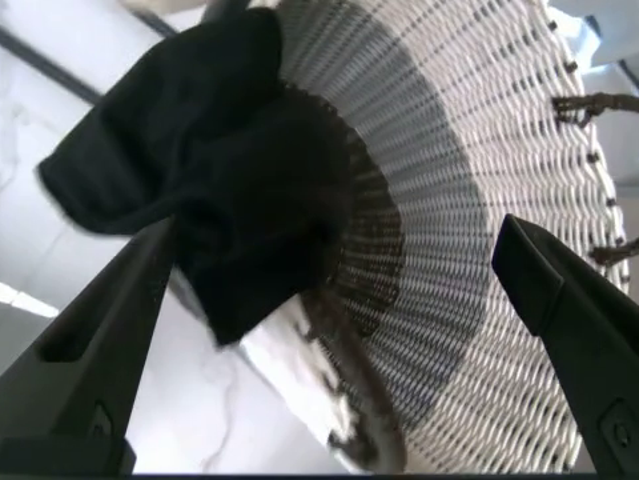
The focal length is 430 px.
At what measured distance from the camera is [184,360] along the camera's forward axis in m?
0.646

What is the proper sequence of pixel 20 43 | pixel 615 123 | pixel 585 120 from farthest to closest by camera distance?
pixel 615 123 → pixel 20 43 → pixel 585 120

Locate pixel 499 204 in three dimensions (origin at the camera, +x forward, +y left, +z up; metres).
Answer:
(0.475, -0.196, 0.039)

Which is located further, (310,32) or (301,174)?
(310,32)

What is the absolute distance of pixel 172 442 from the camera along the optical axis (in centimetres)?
64.3

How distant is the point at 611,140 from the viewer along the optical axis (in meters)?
1.109

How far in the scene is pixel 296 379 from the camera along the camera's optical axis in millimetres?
265

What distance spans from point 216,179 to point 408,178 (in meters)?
0.422

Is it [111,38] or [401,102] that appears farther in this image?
[111,38]

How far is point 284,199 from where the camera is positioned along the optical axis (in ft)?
0.592

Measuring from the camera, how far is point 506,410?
0.425 m

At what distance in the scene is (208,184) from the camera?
0.180 metres

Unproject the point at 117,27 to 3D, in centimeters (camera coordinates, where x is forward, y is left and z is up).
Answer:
(59.0, 28.2, 29.7)

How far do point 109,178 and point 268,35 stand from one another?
107 mm

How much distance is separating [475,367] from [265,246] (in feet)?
1.237

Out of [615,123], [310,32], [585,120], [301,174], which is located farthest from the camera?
[615,123]

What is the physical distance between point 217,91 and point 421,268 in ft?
1.466

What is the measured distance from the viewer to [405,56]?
45.8cm

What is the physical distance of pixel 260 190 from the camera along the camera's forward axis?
180mm

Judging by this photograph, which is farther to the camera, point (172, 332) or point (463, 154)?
point (172, 332)

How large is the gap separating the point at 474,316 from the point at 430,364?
7.7 centimetres

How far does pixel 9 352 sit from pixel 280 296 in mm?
543

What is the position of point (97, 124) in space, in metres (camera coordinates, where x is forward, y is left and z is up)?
(0.215, 0.112, 0.059)
